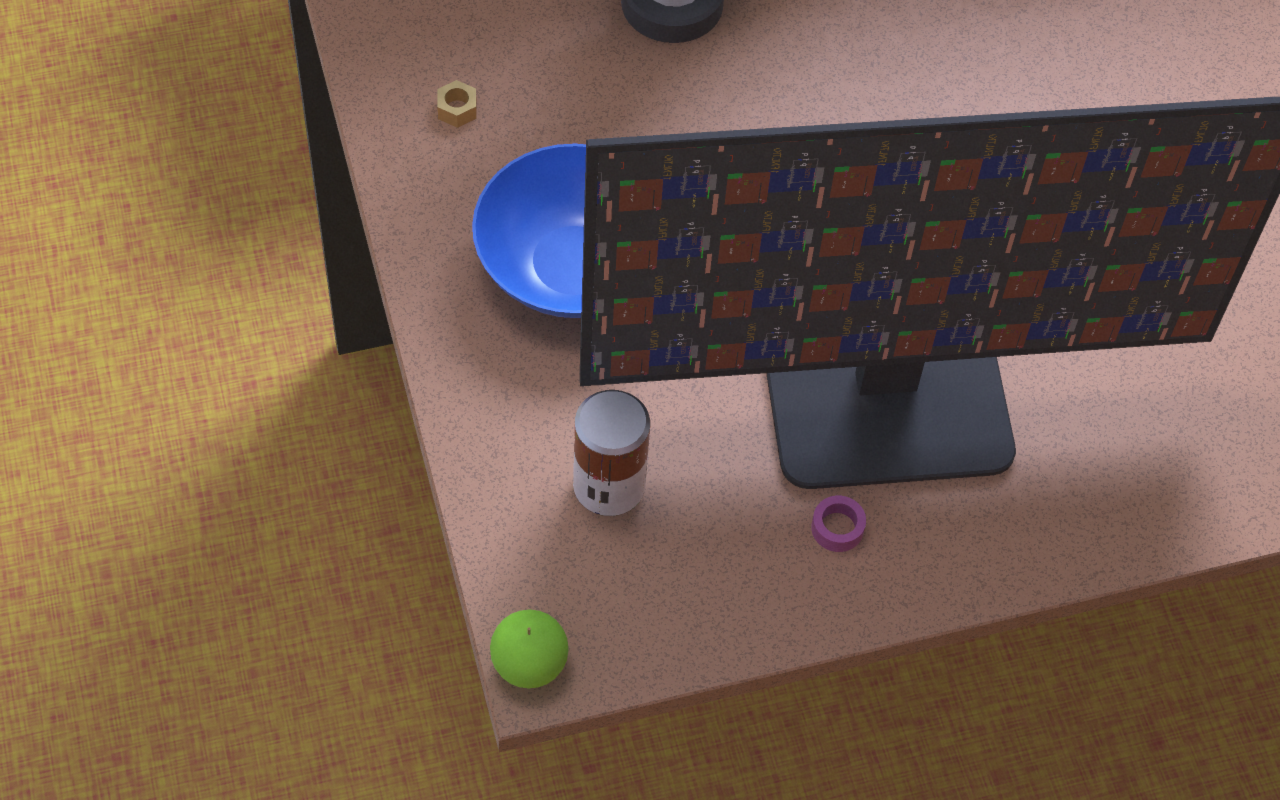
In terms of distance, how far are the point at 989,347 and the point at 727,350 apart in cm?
24.3

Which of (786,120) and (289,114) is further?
(289,114)

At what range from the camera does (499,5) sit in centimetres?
245.9

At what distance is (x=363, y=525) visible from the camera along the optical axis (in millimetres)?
3091

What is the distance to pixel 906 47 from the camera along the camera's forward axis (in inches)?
96.49

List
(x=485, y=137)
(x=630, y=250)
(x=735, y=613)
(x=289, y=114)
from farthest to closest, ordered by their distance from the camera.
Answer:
1. (x=289, y=114)
2. (x=485, y=137)
3. (x=735, y=613)
4. (x=630, y=250)

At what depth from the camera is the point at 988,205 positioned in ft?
6.414

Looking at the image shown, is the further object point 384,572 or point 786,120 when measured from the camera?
point 384,572

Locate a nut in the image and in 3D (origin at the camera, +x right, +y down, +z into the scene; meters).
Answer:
(456, 94), at (-0.184, -0.306, 2.386)

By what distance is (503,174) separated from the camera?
2281 mm

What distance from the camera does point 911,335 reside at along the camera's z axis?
2.121 m

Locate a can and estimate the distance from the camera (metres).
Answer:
[611, 452], 2.059 metres

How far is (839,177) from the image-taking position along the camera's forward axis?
1.898 m

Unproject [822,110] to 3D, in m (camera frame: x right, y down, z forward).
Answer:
(0.184, -0.293, 2.406)

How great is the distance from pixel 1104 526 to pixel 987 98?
1.619 ft

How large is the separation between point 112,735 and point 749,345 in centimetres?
120.4

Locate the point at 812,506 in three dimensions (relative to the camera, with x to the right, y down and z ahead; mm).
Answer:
(158, 97, 2176)

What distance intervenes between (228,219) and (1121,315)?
1572 mm

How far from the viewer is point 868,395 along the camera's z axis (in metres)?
2.226
